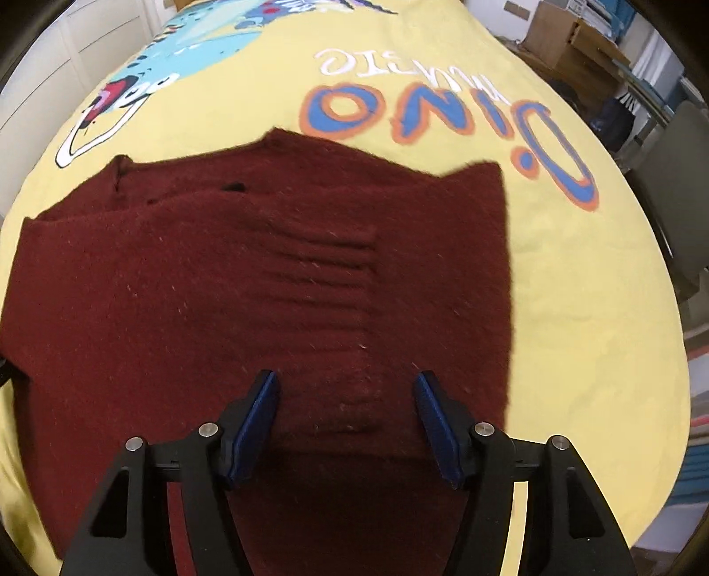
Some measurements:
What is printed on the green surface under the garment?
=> The surface is yellow; it has lettering and a cartoon figure.
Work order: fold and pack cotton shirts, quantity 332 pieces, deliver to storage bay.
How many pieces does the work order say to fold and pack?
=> 332 pieces
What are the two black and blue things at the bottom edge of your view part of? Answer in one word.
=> Gripper
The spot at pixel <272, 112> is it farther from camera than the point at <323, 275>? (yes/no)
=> Yes
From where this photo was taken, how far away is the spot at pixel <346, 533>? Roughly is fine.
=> Roughly 0.11m
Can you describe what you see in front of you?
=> A dark red garment lies partly folded on a yellow surface printed with colourful lettering and a blue cartoon figure. My two gripper fingers, black with blue pads, reach in from the bottom of the view. Some furniture, including what looks like a wooden cabinet and a grey chair, is visible in the background at the right.
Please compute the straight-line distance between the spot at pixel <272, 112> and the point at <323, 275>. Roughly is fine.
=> Roughly 0.19m
